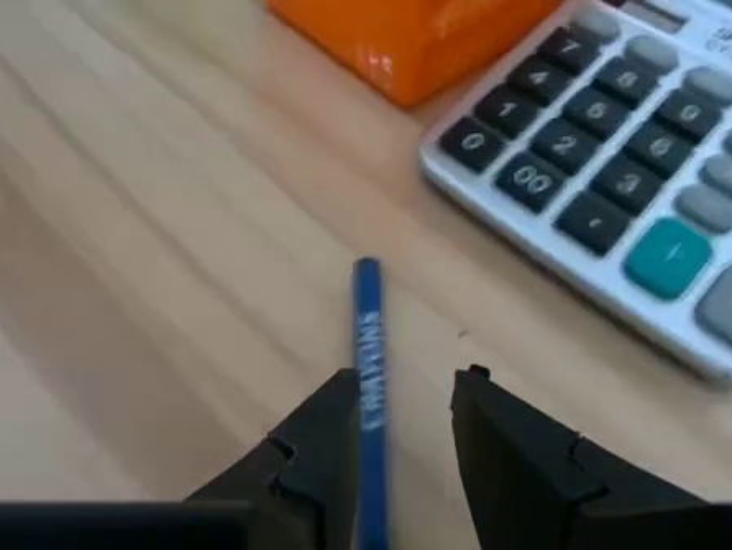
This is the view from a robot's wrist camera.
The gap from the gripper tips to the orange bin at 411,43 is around 111 mm.
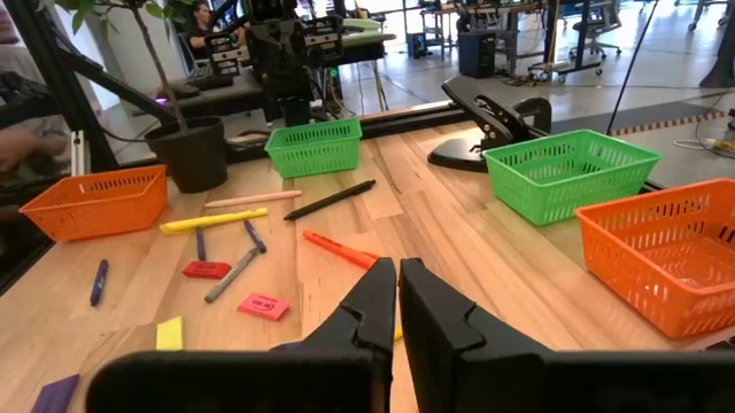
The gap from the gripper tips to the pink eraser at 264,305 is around 259 mm.
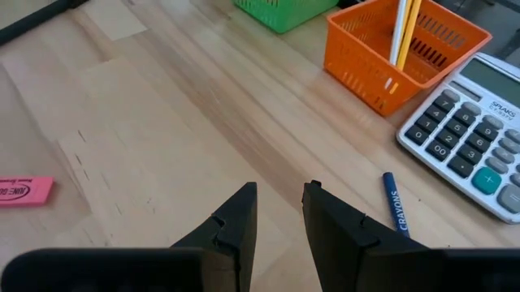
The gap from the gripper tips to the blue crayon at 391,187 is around 147 mm.
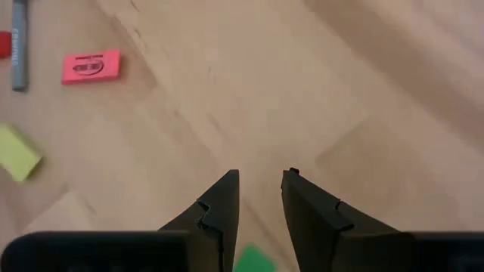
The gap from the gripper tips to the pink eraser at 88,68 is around 152 mm.
